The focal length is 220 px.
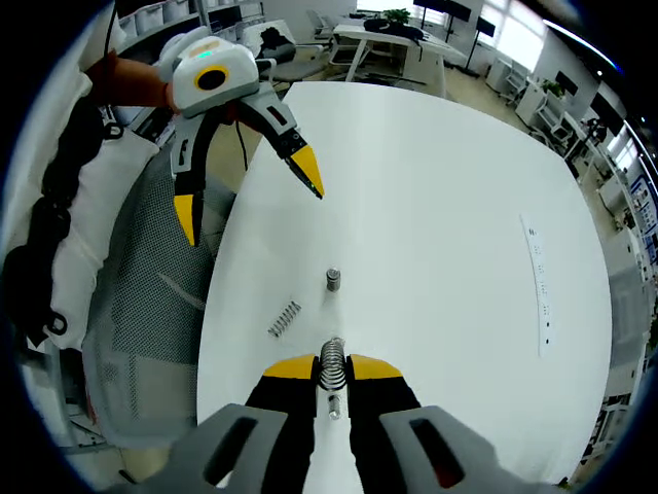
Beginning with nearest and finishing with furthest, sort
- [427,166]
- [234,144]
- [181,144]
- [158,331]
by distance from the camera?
[181,144] → [158,331] → [427,166] → [234,144]

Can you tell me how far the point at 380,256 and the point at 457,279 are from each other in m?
0.13

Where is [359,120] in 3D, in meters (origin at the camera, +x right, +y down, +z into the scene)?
(0.061, -0.309, 0.430)

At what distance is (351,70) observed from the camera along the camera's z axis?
141.0cm

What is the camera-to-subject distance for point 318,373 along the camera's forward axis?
0.318 ft

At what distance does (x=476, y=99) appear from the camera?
196.4cm

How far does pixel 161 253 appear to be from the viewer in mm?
253

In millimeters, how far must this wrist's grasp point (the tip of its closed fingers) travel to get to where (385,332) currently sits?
159

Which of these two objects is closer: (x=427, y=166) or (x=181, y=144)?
(x=181, y=144)

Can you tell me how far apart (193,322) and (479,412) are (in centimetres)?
48.1

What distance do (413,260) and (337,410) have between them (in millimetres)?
224

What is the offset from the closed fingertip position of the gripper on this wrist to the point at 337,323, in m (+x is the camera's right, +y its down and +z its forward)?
(0.002, 0.027, 0.146)

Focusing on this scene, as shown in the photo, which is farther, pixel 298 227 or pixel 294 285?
pixel 298 227

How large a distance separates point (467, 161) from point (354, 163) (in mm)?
270

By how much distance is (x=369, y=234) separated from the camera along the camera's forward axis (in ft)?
1.05

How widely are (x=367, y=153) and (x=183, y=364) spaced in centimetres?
49.3

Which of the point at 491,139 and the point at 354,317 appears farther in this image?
the point at 491,139

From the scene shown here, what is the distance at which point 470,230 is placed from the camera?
1.058 ft

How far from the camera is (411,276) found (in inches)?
11.57

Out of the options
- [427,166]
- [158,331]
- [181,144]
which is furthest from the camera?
[427,166]

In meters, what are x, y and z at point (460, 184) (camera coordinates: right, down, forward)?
(0.252, -0.139, 0.361)

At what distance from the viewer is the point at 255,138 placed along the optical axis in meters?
1.55

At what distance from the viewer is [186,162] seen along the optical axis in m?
0.15

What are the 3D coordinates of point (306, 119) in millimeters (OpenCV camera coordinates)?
(-60, -314, 433)

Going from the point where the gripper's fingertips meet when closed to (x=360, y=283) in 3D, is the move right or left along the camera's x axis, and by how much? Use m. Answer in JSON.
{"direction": "right", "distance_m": 0.033}

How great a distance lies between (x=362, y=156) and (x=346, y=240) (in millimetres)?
181

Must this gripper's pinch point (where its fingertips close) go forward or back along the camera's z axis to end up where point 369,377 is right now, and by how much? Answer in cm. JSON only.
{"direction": "back", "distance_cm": 4.3}
